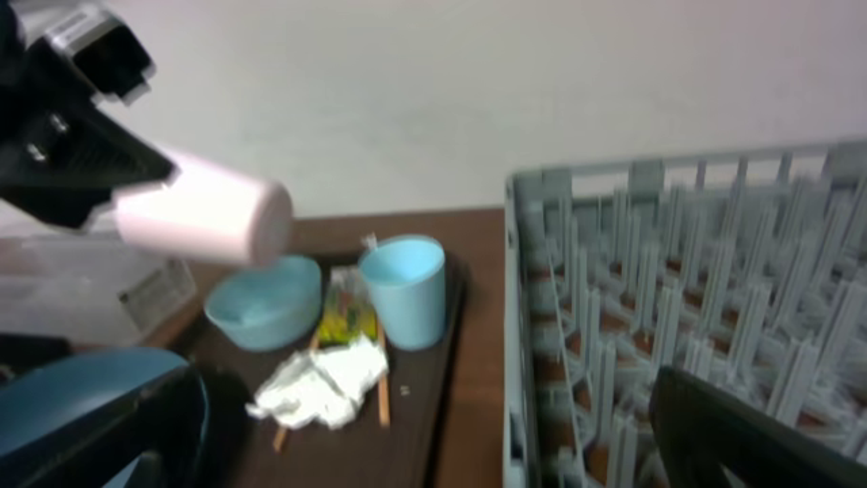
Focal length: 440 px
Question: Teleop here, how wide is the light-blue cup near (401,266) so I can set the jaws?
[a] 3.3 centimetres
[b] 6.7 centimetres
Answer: [b]

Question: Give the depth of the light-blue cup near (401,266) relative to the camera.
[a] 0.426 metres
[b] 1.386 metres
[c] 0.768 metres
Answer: [a]

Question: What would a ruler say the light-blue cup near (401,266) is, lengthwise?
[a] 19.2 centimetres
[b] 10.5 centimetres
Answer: [b]

